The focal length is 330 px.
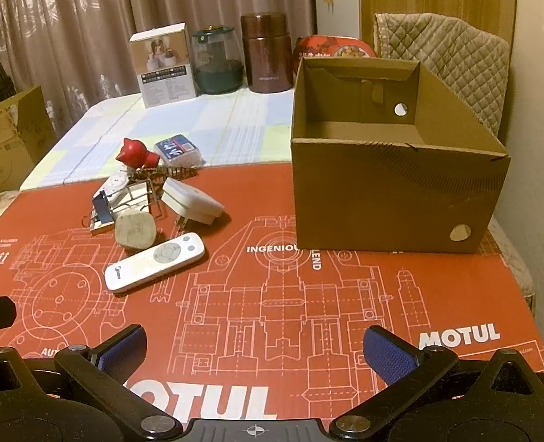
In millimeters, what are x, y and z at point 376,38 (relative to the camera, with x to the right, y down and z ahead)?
(271, -472, 739)

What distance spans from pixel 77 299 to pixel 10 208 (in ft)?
1.15

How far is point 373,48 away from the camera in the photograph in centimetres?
77.9

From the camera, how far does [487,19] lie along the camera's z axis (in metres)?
0.68

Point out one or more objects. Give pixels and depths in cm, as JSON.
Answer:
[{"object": "white plug adapter", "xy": [192, 206], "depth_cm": 37.3}, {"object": "red figurine", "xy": [136, 153], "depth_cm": 48.8}, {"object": "open cardboard box", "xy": [399, 190], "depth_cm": 29.8}, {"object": "white remote", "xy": [155, 262], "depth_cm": 35.0}]

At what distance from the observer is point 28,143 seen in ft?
3.53

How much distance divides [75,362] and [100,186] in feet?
1.70

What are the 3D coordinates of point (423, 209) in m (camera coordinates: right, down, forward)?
(0.150, -0.013, 0.309)

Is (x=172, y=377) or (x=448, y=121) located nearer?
(x=172, y=377)

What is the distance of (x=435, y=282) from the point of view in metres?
0.32

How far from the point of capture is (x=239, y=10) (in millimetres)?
1397

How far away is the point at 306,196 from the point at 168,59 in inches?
23.15

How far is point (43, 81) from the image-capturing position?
1523mm

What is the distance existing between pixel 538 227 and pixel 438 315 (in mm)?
764

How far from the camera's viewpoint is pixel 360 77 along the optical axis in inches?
21.00

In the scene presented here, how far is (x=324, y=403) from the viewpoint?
239 mm

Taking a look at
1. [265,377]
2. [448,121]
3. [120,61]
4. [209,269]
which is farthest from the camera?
[120,61]

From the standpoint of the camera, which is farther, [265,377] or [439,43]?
[439,43]
